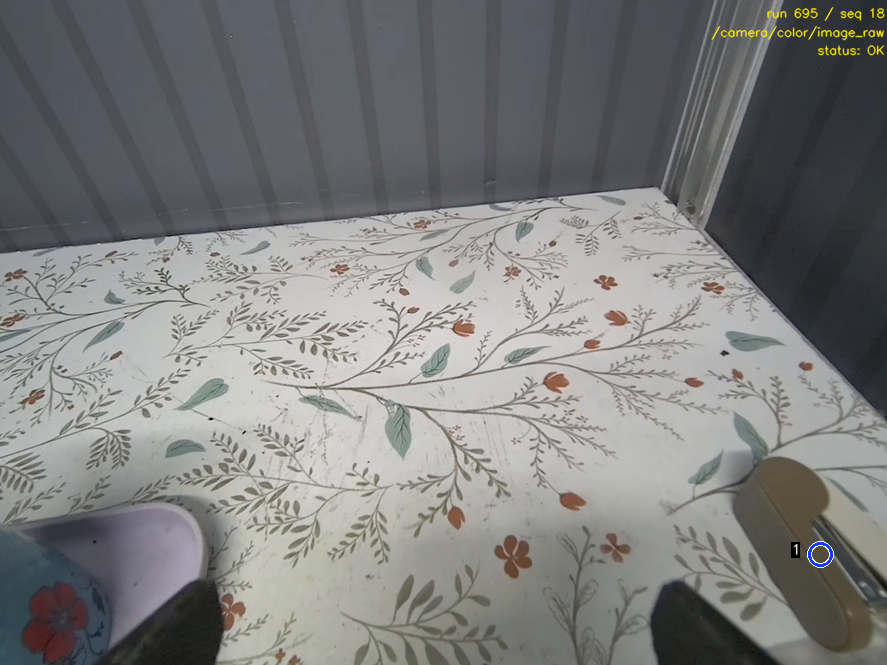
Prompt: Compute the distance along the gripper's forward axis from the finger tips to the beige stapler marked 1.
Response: 5.5 centimetres

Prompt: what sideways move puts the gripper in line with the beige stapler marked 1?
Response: 14.7 centimetres right

